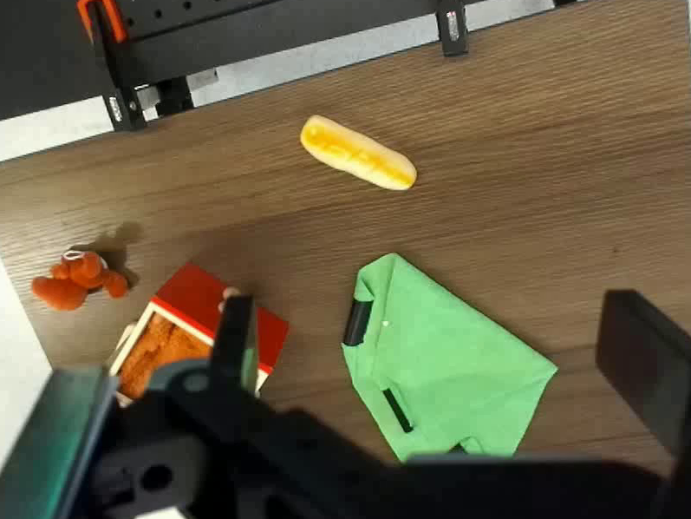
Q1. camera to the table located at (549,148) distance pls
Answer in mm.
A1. 507 millimeters.

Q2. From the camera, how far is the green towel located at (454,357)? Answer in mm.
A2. 573 millimeters.

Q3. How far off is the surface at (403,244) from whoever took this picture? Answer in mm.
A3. 556 millimeters.

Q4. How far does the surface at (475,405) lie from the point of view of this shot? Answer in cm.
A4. 58.1 centimeters.

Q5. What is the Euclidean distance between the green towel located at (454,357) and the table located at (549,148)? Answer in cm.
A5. 19.7 centimeters.

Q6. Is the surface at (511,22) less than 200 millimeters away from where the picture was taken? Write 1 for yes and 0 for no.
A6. 0

